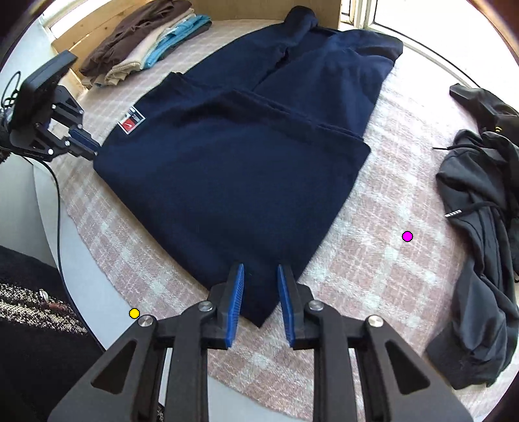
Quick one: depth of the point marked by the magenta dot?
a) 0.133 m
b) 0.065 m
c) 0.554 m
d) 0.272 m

a

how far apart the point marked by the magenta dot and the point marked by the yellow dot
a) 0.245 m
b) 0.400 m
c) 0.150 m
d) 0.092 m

a

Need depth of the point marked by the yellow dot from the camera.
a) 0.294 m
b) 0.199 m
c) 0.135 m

c

